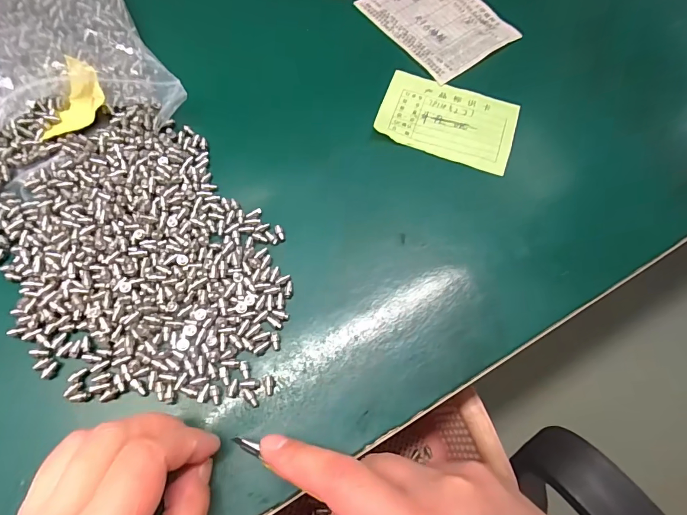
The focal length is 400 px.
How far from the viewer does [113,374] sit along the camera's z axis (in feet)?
0.715

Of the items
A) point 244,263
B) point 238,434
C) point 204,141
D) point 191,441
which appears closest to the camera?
point 191,441

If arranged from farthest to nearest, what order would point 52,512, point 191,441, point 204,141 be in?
point 204,141
point 191,441
point 52,512

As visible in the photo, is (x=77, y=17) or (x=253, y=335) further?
(x=77, y=17)

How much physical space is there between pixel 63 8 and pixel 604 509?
22.26 inches

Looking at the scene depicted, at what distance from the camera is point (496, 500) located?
161mm

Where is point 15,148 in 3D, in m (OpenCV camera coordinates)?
(-0.217, -0.072, 0.266)

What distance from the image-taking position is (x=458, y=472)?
0.173m

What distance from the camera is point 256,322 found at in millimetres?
230

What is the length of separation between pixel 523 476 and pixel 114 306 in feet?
1.261

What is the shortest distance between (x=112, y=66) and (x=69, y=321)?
0.190 m

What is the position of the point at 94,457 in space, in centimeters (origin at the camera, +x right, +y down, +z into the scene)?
(-9.9, 8.0, 16.1)

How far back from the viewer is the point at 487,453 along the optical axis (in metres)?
0.292

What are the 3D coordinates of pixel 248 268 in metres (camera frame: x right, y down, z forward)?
(-0.057, 0.007, 0.243)

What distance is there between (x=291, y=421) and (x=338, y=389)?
0.030 meters

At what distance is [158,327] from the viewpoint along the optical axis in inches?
8.90

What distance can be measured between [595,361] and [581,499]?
0.887 meters

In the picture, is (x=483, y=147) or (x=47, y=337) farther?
(x=483, y=147)

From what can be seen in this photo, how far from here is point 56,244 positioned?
241mm

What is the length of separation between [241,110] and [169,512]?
0.248 m

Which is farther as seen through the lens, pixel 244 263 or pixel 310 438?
pixel 244 263

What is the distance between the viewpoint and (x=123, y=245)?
0.798 ft

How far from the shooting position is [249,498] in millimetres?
202
